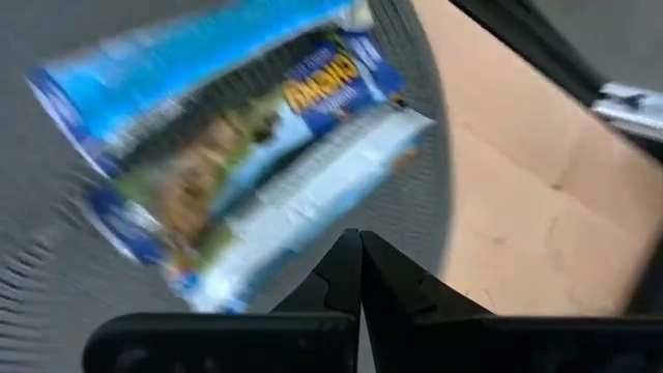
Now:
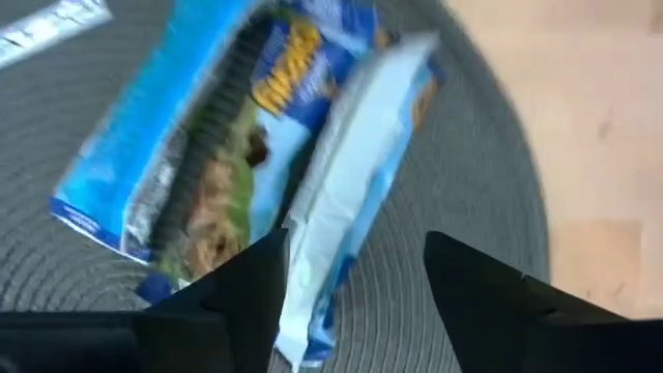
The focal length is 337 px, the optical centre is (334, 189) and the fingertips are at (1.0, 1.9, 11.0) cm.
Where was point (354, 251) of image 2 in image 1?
[298, 245]
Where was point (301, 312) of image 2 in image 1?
[228, 278]
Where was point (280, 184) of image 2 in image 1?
[267, 165]
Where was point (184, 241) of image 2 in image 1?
[155, 173]
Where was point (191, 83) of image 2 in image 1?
[240, 50]
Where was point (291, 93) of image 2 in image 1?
[314, 101]
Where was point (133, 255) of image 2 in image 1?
[98, 163]
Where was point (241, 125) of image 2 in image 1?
[262, 105]
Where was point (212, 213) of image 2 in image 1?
[199, 163]
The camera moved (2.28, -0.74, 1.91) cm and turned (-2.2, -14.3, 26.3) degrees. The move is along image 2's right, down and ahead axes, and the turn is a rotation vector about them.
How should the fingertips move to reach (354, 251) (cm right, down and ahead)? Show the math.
In image 1: (298, 245)
Lens distortion: small
Without the rotation = (298, 245) rotated by (2.2, 14.3, -26.3) degrees = (406, 224)
Parallax in x = 406 - 354 = 52 px
Pixels from centre = 406 - 334 = 72 px
Depth = (focal length * move right - pixels from centre * move ahead) / parallax = (337 * 2.28 - 72 * 1.91) / 52 = (768.36 - 137.52) / 52 = 630.84 / 52 = 12.1 cm
Right of the camera = (x - centre x) * depth / focal length = (354 - 334) * 12.1 / 337 = 0.7 cm
Down from the camera = (y - centre y) * depth / focal length = (251 - 189) * 12.1 / 337 = 2.2 cm
Offset = (right, down, depth) - fingertips = (0.7, 2.2, 12.1) - (1.0, 1.9, 11.0) = (-0.3, 0.3, 1.1) cm
Would the fingertips close on that exact spot? maybe
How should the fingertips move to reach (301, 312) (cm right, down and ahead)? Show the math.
In image 1: (228, 278)
Lens distortion: small
Without the rotation = (228, 278) rotated by (2.2, 14.3, -26.3) degrees = (358, 280)
Parallax in x = 358 - 301 = 57 px
Pixels from centre = 358 - 334 = 24 px
Depth = (focal length * move right - pixels from centre * move ahead) / parallax = (337 * 2.28 - 24 * 1.91) / 57 = (768.36 - 45.84) / 57 = 722.52 / 57 = 12.7 cm
Right of the camera = (x - centre x) * depth / focal length = (301 - 334) * 12.7 / 337 = -1.2 cm
Down from the camera = (y - centre y) * depth / focal length = (312 - 189) * 12.7 / 337 = 4.6 cm
Offset = (right, down, depth) - fingertips = (-1.2, 4.6, 12.7) - (1.0, 1.9, 11.0) = (-2.2, 2.7, 1.7) cm
Would the fingertips close on that exact spot? no
